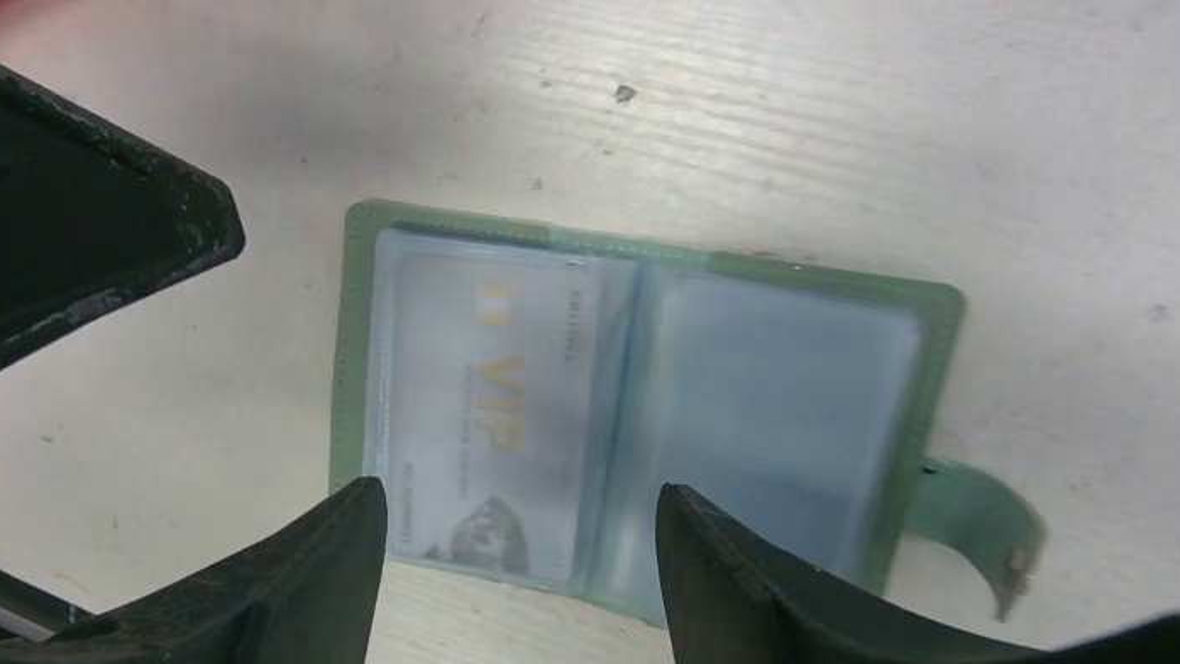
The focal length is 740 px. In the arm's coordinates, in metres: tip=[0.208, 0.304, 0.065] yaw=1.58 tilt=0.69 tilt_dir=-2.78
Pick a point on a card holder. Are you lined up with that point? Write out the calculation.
Card holder: pixel (576, 368)
Going straight down, the gripper lands at: (575, 427)
Error right in the picture ≈ 0.000 m
Error up in the picture ≈ 0.016 m
Picture right, in the arm's axes = (cos(yaw), sin(yaw)) = (cos(1.58), sin(1.58)) = (-0.009, 1.000)
Picture up, in the arm's axes = (-sin(yaw), cos(yaw)) = (-1.000, -0.009)
Move = error right * picture right + error up * picture up = 0.000 * (-0.009, 1.000) + 0.016 * (-1.000, -0.009) = (-0.016, 0.000) m
New position = tip + move = (0.208, 0.304) + (-0.016, 0.000) = (0.192, 0.304) m
Length of the move = sqrt((-0.016)^2 + 0.000^2) = 0.016 m
Lined up (within 0.02 m)? 0.016 < 0.02, so yes
